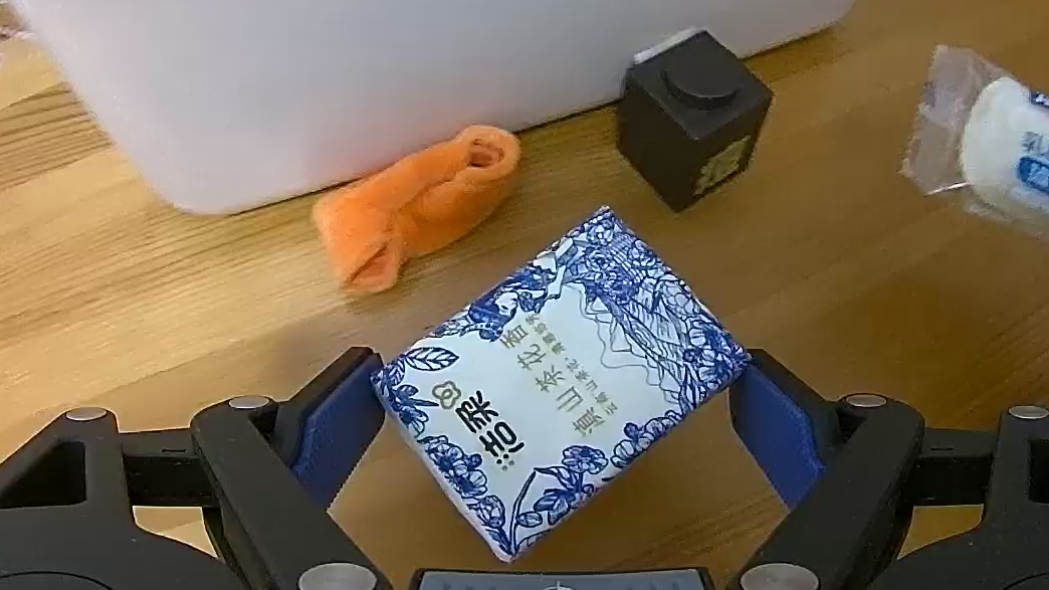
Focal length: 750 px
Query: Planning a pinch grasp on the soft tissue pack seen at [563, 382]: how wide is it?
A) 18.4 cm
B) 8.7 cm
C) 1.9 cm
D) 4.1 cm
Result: D
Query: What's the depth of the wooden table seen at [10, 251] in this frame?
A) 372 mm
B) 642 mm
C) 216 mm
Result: C
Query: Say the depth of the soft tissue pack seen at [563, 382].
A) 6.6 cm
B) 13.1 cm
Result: B
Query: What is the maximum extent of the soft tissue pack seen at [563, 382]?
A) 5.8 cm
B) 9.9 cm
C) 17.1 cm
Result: A
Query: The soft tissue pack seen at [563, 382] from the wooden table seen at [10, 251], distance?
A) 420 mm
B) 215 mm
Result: B
